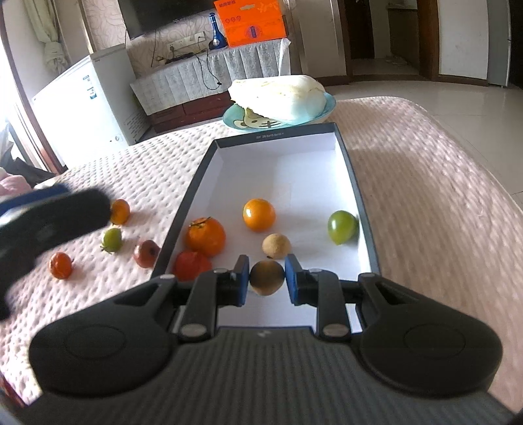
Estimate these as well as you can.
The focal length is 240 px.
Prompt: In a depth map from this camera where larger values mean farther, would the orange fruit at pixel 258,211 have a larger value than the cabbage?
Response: no

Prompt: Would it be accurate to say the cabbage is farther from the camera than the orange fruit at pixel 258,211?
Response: yes

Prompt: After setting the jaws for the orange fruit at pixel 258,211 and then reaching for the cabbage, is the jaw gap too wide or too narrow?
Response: too narrow

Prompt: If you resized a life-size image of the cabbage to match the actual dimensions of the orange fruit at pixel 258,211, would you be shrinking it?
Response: yes

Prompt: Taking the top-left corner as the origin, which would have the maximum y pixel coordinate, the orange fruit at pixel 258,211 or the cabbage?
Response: the orange fruit

